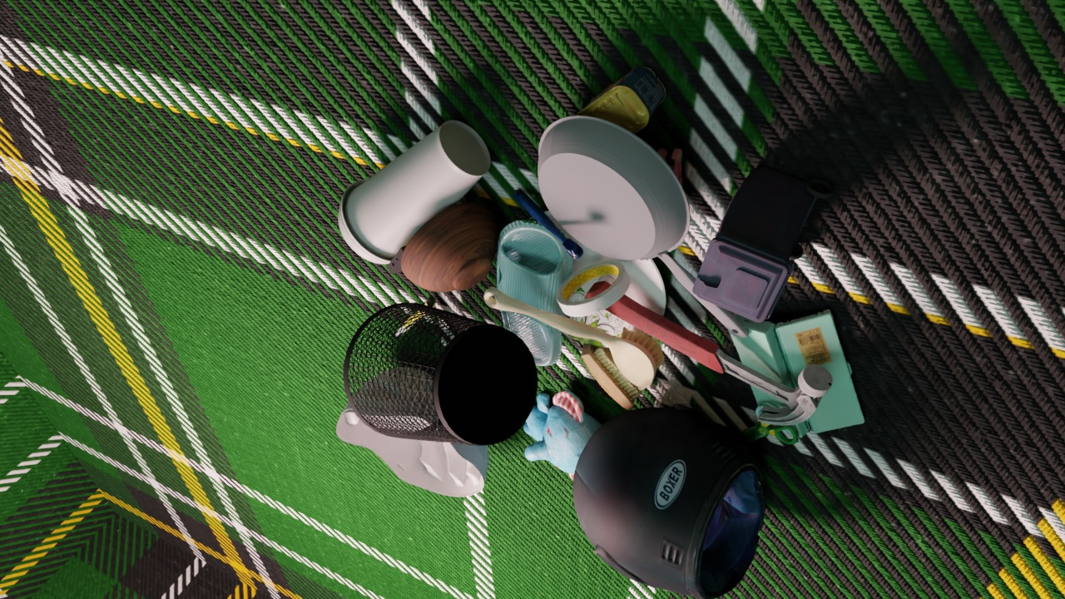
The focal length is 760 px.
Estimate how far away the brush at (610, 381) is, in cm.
112.6
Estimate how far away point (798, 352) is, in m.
0.945
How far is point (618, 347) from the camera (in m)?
0.962
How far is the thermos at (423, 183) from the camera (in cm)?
103.2
